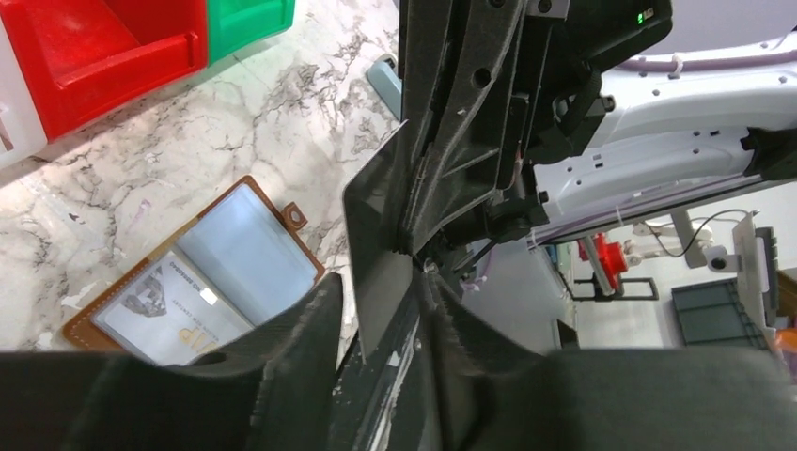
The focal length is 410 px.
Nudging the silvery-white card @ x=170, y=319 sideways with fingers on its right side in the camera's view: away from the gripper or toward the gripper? away from the gripper
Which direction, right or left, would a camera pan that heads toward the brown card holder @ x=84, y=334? left
